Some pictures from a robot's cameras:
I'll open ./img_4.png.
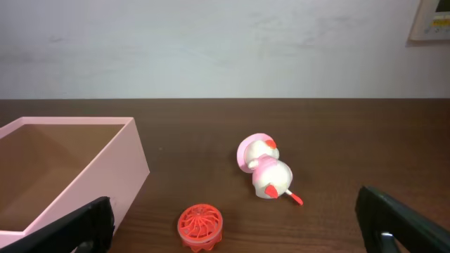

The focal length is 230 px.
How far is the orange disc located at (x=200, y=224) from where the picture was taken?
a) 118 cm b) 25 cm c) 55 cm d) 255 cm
b
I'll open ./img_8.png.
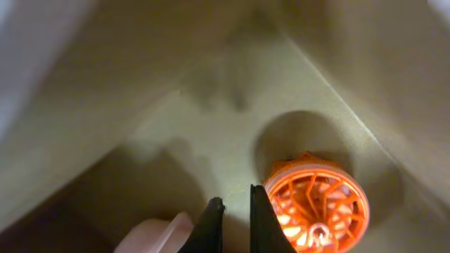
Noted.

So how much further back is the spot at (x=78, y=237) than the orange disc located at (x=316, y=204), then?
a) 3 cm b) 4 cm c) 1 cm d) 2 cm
b
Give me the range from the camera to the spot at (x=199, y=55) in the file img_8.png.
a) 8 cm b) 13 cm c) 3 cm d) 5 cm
b
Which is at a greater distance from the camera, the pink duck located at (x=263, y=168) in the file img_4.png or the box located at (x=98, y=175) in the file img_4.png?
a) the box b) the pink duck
b
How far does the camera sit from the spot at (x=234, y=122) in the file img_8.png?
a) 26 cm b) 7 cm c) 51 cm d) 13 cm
d
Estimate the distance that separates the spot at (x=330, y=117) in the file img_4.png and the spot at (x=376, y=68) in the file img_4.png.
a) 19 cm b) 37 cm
a
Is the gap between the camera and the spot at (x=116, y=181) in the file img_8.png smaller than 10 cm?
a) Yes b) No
b
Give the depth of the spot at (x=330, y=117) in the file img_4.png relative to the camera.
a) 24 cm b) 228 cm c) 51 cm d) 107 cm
c
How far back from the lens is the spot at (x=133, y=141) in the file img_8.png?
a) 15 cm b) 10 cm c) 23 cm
a
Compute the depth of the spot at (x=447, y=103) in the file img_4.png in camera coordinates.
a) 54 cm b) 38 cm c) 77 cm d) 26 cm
a
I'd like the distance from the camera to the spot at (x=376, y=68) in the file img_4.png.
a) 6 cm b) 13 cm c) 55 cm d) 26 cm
c
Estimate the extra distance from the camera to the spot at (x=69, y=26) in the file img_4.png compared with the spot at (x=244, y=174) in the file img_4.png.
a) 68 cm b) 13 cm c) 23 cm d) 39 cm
c
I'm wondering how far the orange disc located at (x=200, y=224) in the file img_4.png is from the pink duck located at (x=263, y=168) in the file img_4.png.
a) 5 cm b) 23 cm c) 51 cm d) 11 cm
d
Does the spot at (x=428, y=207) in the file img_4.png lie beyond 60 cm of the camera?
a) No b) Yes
a
